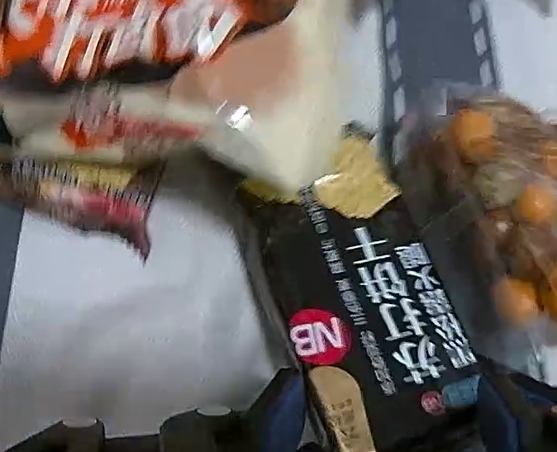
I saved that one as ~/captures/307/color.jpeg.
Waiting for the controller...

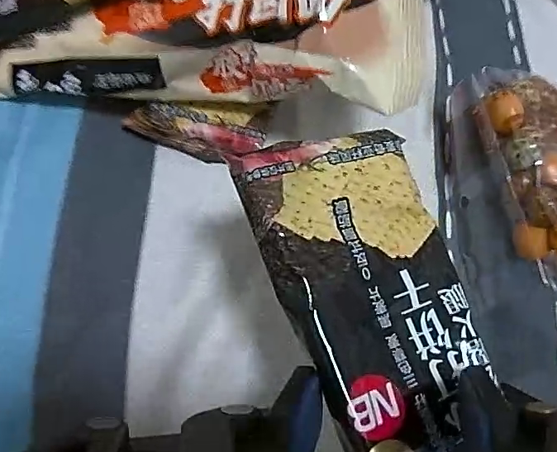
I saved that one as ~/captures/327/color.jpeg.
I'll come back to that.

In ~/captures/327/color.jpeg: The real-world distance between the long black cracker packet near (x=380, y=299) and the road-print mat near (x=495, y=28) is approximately 204 millimetres.
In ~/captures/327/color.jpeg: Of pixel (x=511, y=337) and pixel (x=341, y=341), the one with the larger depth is pixel (x=511, y=337).
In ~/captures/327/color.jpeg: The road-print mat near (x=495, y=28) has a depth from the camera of 297 millimetres.
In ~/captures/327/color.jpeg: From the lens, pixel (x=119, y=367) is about 195 millimetres away.
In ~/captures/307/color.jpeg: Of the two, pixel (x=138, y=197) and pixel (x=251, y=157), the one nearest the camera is pixel (x=251, y=157).
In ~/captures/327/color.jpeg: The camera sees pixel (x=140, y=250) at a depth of 211 millimetres.
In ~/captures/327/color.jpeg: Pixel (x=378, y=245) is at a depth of 163 millimetres.
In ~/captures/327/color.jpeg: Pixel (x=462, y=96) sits 251 millimetres from the camera.
